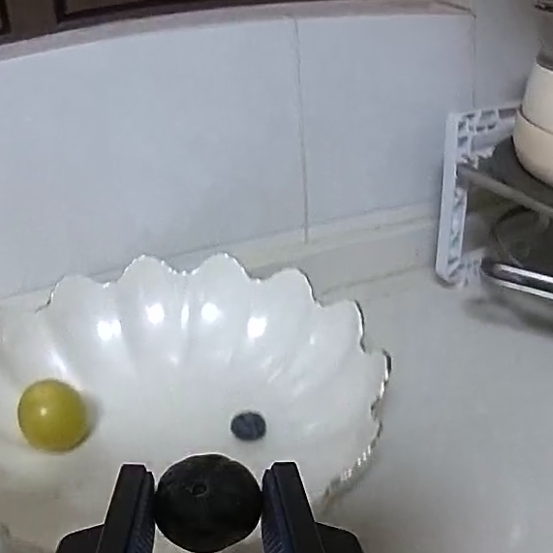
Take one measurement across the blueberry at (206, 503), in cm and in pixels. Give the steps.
True size ≈ 2.0 cm
Edge pixels: (190, 458), (223, 549)
Size in the image = √((223 − 190)² + (549 − 458)²) = 97 px
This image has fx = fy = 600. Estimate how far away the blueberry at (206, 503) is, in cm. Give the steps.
Distance from the camera = focal length × true size ÷ size in the image = 600 × 2.0 ÷ 97 = 12.4 cm
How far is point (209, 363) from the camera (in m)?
0.445
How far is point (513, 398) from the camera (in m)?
0.391
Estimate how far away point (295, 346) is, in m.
0.415
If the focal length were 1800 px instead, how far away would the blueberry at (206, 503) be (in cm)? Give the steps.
Distance from the camera = focal length × true size ÷ size in the image = 1800 × 2.0 ÷ 97 = 37.1 cm
